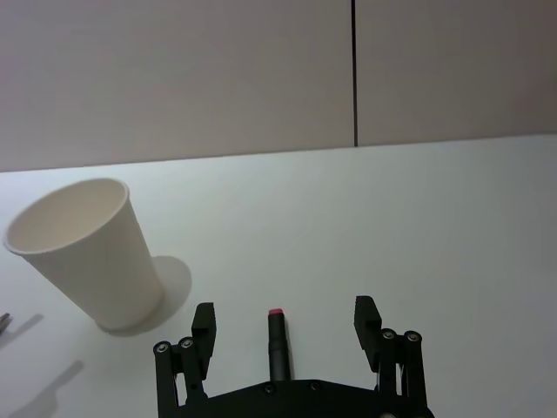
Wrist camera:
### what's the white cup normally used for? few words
holding drinks

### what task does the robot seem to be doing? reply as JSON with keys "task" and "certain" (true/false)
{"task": "picking up the black stick with the red tip", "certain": false}

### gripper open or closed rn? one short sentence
The gripper is open.

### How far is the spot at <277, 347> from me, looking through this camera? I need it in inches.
10.1

